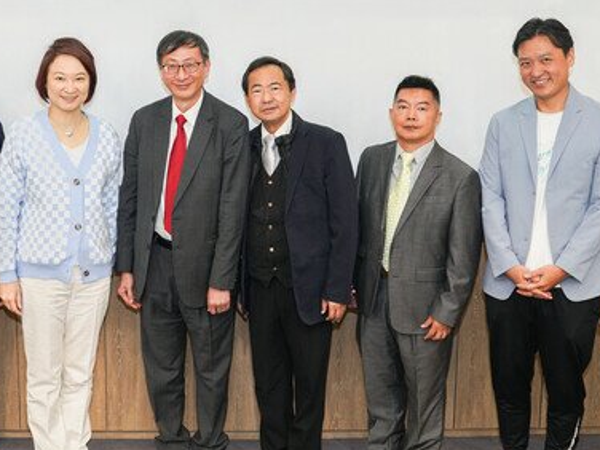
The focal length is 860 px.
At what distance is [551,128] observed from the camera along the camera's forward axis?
3176mm

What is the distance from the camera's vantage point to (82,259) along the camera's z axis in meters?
3.16

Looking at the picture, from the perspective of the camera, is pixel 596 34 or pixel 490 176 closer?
pixel 490 176

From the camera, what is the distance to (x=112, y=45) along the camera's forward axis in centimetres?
369

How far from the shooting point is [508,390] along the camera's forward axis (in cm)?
338

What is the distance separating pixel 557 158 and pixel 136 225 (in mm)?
1533

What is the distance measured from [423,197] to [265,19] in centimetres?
112

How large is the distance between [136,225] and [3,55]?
1.08 metres

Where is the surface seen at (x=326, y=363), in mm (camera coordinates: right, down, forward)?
(91, 520, 3343)

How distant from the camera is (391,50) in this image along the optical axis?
383 centimetres

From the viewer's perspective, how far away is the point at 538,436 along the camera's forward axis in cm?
413

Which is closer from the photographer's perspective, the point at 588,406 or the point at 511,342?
the point at 511,342

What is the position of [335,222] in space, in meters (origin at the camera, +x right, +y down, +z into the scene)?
(0.12, -0.01, 3.20)

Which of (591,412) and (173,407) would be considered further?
(591,412)

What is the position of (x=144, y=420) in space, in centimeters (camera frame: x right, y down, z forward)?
(-71, 88, 389)

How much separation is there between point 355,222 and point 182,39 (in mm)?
919

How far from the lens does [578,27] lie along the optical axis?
12.9ft

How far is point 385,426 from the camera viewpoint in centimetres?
355

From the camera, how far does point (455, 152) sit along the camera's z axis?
395cm

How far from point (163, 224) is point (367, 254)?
31.0 inches

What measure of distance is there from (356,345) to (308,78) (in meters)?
1.21
